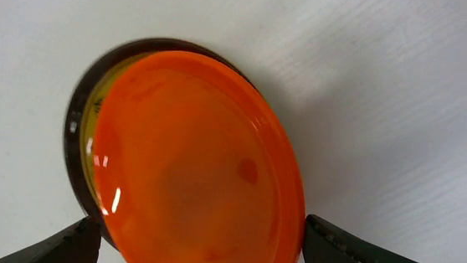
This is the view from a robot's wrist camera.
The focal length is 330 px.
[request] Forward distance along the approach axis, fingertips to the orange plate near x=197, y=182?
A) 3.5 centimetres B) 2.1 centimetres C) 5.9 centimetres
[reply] A
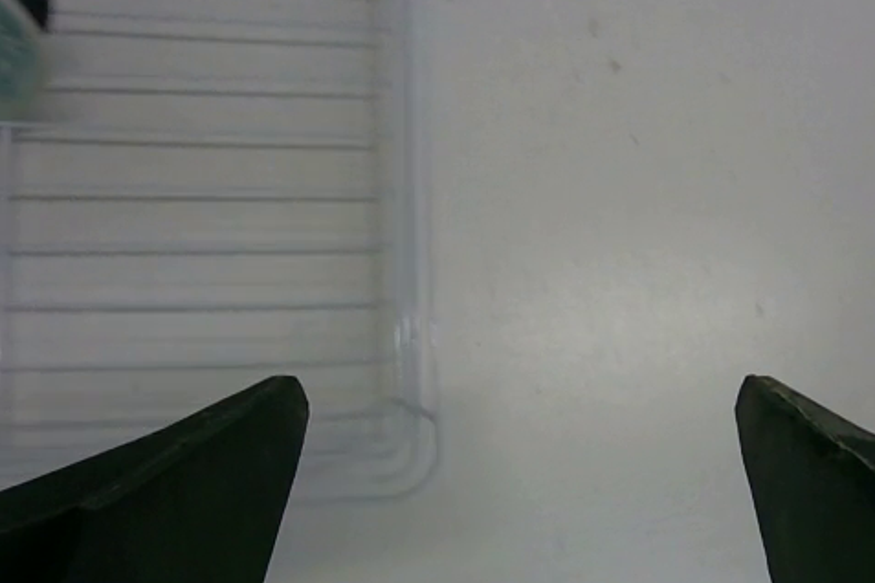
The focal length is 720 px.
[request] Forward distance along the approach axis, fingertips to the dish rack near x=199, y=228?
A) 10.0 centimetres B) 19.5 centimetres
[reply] B
